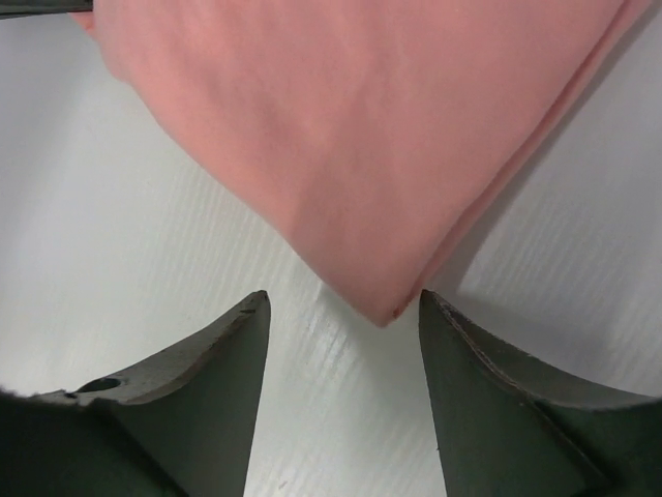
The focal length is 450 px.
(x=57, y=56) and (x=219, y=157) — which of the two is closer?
(x=219, y=157)

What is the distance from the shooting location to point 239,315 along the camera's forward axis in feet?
0.391

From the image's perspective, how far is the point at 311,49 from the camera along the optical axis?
0.495 ft

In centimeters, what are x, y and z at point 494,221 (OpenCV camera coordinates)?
(5.3, -0.9, 14.1)

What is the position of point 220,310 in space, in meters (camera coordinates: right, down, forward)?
(-0.047, 0.026, 0.191)

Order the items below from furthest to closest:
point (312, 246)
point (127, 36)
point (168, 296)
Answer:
1. point (168, 296)
2. point (127, 36)
3. point (312, 246)

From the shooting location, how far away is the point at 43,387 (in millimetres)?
251

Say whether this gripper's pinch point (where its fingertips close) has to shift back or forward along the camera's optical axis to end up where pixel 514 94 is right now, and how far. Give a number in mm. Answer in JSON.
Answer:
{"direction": "back", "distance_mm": 22}

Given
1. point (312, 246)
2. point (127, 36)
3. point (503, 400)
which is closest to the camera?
point (503, 400)

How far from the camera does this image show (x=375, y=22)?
0.142 meters

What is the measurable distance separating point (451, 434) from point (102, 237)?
19.3 cm

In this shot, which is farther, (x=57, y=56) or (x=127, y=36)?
(x=57, y=56)

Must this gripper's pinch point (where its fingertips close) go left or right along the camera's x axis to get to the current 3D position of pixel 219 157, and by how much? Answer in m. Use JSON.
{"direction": "left", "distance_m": 0.046}

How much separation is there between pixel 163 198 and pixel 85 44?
99 millimetres

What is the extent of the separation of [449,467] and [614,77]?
0.386 ft

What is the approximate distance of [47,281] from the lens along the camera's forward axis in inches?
9.72

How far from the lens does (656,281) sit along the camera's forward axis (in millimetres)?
121

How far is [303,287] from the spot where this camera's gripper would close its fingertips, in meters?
0.028

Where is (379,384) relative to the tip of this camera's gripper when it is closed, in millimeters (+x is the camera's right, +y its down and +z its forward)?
(13, 31, 10)

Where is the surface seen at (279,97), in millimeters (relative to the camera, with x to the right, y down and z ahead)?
(-18, -53, 157)

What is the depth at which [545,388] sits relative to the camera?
69mm

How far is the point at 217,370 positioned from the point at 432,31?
0.374 feet

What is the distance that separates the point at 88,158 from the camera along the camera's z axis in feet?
0.758

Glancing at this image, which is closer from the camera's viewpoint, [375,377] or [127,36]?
[375,377]

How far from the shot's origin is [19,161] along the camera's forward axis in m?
0.258

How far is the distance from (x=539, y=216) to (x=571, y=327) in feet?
0.114

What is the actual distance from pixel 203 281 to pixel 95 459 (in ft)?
0.474
